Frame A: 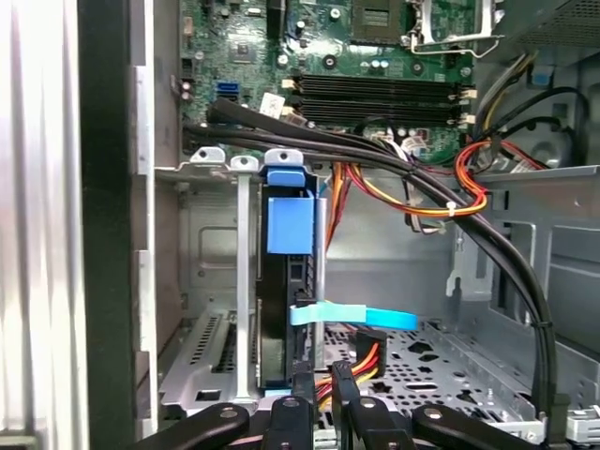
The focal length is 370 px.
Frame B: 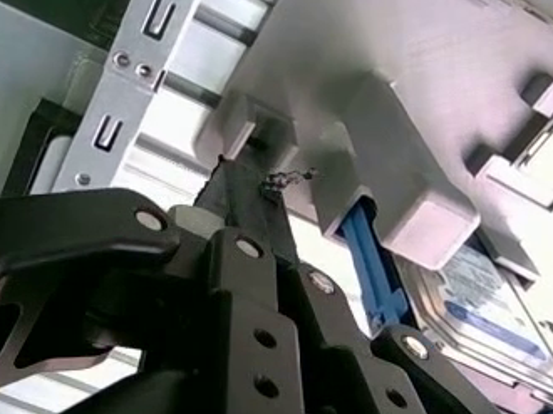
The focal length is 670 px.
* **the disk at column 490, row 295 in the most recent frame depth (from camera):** 13.4 inches
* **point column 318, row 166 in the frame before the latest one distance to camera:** 12.6 inches
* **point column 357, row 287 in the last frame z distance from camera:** 17.4 inches
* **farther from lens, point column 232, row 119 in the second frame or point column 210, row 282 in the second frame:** point column 232, row 119 in the second frame
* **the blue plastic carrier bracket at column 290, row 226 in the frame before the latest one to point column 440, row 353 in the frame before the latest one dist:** 7.5 inches
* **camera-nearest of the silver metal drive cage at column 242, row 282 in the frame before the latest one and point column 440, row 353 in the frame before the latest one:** the silver metal drive cage at column 242, row 282 in the frame before the latest one
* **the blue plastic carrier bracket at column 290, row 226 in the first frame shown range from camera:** 6.8 inches
